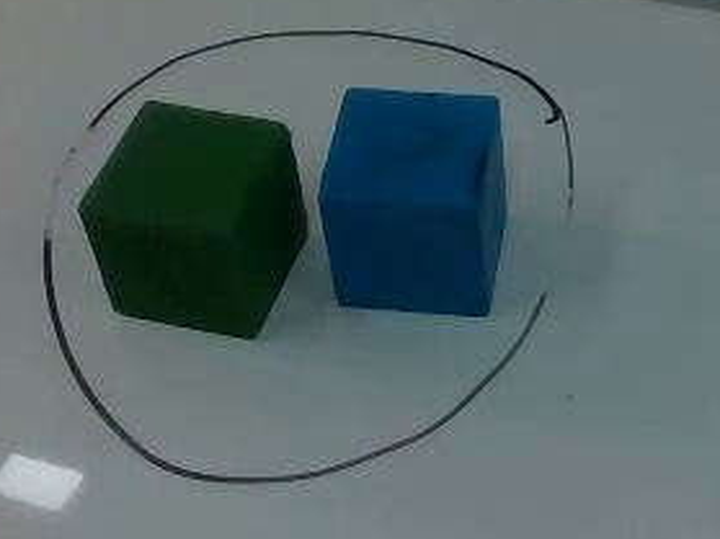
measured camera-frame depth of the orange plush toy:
Not in this picture.
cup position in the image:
Not in frame.
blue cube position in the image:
(414, 202)
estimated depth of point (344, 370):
48.3 cm.
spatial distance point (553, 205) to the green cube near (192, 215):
12.7 cm.
